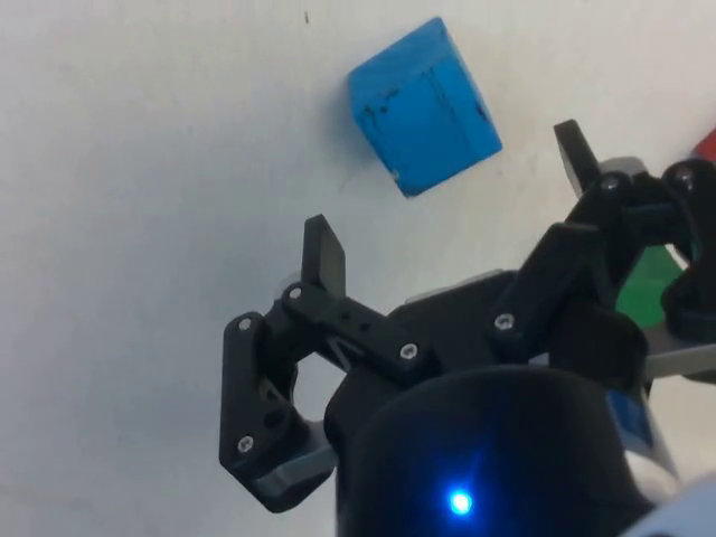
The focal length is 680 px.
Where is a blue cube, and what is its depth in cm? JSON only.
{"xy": [418, 106], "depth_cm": 28.1}
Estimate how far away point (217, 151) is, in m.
0.350
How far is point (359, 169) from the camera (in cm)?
35.6
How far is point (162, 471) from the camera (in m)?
0.497
